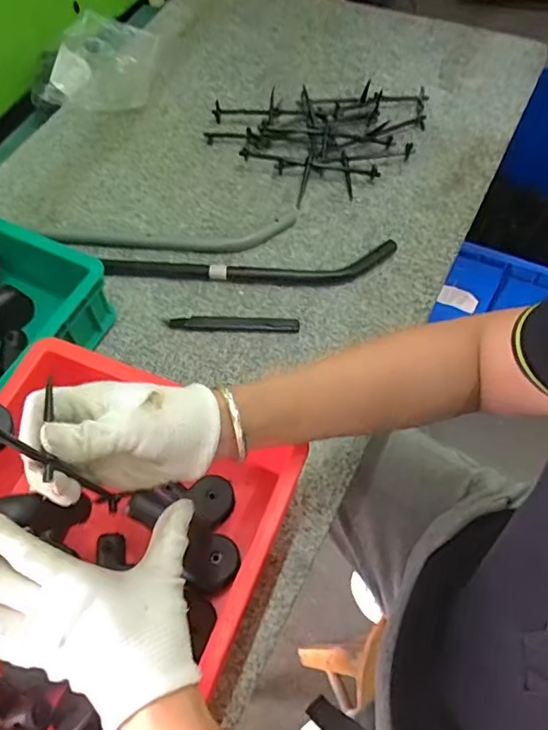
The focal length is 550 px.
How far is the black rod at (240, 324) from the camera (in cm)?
59.5
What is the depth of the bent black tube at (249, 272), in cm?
62.6
